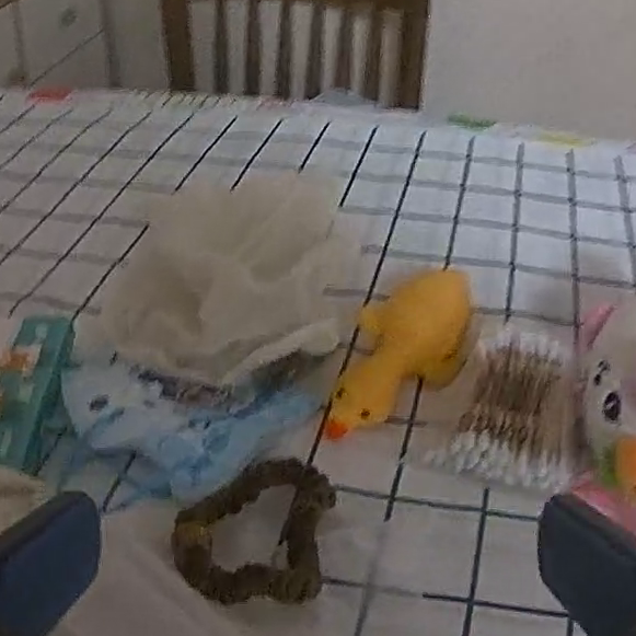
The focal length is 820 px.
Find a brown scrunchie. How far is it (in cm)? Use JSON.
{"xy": [231, 588], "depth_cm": 27.4}
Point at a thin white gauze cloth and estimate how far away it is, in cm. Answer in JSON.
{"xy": [224, 286], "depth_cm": 37.8}
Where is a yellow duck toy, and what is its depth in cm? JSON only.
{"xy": [419, 331], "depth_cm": 38.2}
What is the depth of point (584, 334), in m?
0.360
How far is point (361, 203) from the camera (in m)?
0.536
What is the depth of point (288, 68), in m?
1.271
